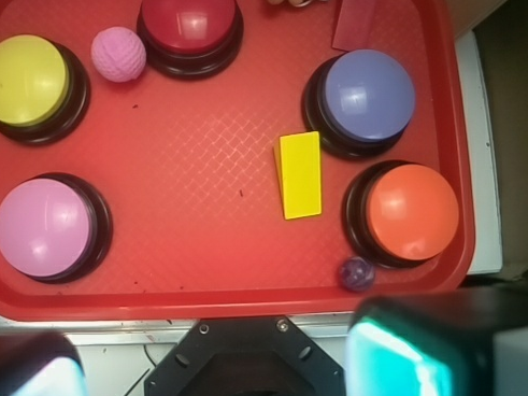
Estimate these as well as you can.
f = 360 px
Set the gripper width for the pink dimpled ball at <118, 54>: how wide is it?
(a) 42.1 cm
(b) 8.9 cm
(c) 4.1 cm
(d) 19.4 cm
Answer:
(c) 4.1 cm
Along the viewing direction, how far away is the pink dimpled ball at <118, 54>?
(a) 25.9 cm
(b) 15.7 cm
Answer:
(a) 25.9 cm
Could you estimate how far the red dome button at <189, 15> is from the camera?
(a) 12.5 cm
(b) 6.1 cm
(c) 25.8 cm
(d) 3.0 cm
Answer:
(c) 25.8 cm
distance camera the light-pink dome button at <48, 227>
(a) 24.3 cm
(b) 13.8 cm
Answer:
(a) 24.3 cm
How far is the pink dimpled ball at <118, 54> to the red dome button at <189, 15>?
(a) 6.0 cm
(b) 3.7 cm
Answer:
(a) 6.0 cm
